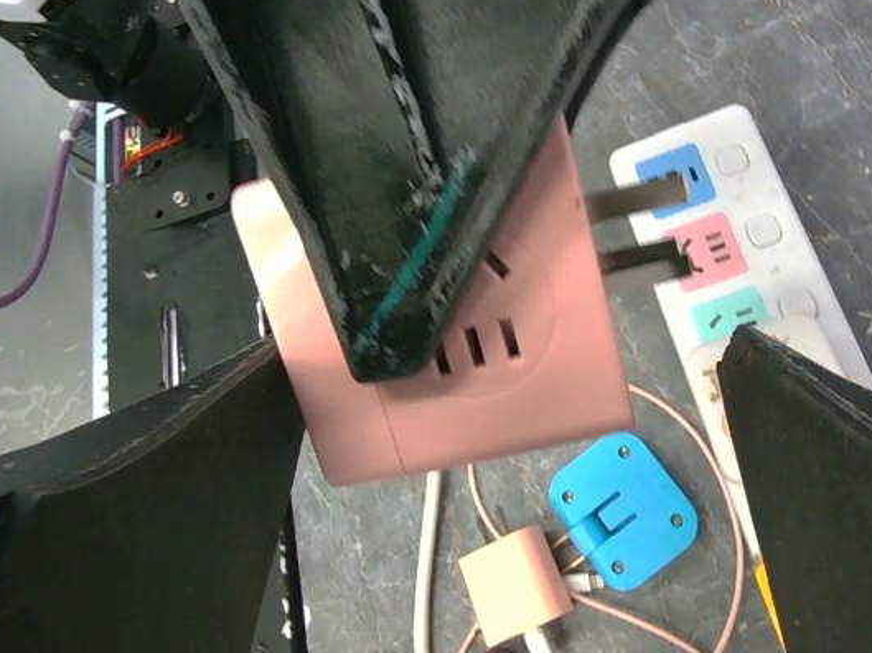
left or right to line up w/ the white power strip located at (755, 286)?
Right

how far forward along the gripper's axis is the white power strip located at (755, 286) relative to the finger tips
128 millimetres

